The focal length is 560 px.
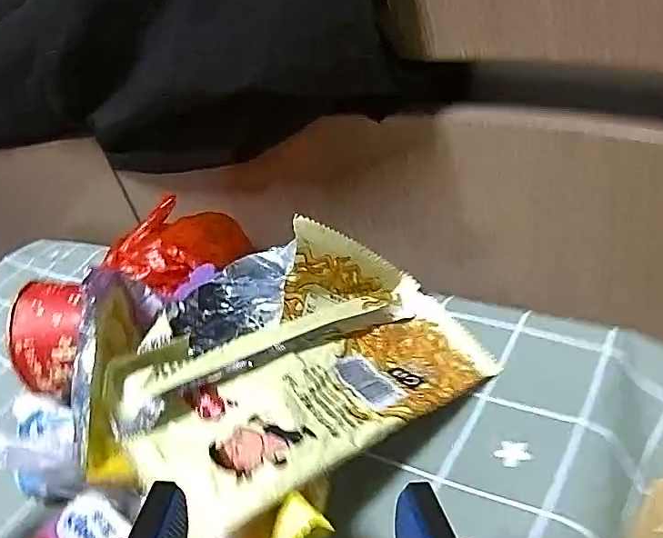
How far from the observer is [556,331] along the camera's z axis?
0.903 feet

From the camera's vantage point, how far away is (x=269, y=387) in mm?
213

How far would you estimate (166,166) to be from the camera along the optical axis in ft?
1.262

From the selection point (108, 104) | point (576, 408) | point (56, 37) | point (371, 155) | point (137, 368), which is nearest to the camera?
point (137, 368)

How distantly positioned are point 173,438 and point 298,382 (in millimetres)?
56

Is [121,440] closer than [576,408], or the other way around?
[121,440]

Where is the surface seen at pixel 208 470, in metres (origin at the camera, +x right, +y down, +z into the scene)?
(-0.042, 0.068, 0.179)

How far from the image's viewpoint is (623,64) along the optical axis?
0.195 m

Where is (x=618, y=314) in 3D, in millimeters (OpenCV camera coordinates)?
(149, 19, 262)

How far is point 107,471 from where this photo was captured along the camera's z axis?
0.177 m

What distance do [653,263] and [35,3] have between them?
1.360ft

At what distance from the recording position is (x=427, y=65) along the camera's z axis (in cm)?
25.2

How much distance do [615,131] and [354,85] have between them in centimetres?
11.6

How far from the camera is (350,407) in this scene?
0.217 metres

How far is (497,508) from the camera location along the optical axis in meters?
0.205

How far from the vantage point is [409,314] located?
28.1 cm

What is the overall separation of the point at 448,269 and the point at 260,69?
14.9 cm

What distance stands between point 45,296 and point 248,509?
0.195m

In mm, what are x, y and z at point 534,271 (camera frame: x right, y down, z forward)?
(106, -1, 280)

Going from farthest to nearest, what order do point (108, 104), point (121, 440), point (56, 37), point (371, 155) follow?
point (108, 104)
point (56, 37)
point (371, 155)
point (121, 440)

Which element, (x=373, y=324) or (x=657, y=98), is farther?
(x=373, y=324)

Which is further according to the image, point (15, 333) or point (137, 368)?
point (15, 333)

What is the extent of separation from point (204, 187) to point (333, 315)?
183 millimetres
